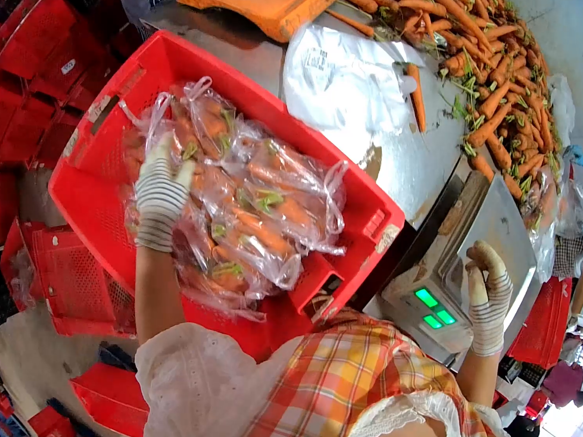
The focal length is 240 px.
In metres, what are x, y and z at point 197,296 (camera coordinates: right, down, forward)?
(-0.199, 0.166, 0.459)

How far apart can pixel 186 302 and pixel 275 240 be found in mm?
237

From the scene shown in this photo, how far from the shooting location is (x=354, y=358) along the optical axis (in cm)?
21.7

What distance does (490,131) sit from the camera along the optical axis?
15.56 inches

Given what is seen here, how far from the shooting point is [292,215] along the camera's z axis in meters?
0.435

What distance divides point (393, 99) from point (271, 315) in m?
0.532

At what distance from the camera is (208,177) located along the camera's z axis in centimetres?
46.1

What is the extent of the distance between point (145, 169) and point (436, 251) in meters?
0.492

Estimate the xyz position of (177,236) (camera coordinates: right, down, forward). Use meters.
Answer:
(-0.238, 0.038, 0.462)

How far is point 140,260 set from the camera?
0.274 metres

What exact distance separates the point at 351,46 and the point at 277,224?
40.1 cm

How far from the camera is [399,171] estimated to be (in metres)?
0.421

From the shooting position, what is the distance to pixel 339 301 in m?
0.390

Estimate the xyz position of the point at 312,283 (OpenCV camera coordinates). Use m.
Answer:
(0.040, 0.123, 0.444)

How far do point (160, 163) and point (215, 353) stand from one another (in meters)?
0.255

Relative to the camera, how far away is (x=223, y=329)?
46.2 centimetres

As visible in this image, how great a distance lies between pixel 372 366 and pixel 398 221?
265mm

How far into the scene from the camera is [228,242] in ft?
1.350
